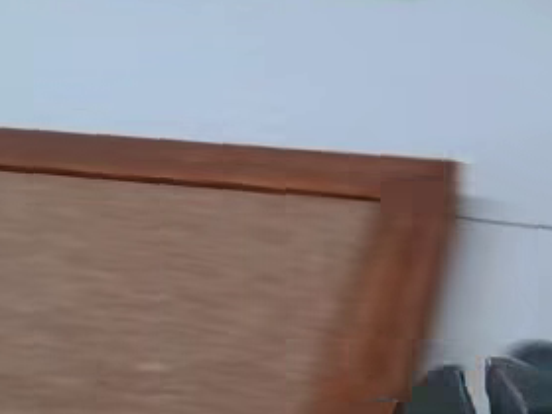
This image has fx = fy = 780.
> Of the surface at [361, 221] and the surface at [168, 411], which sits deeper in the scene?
surface at [361, 221]
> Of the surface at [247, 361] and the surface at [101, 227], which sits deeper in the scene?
surface at [101, 227]
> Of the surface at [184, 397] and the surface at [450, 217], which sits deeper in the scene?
surface at [450, 217]
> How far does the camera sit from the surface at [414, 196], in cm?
20
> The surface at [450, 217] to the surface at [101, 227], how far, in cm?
9
